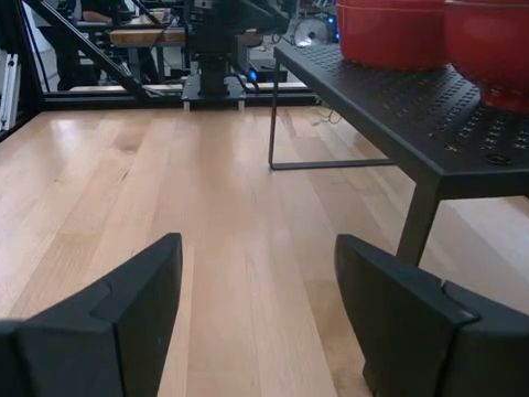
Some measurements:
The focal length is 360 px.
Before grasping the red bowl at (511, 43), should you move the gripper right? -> yes
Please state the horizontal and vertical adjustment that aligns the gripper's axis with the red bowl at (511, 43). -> right: 5.4 inches; up: 2.6 inches
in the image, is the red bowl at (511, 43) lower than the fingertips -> no
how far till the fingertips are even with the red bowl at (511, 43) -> approximately 4.0 inches
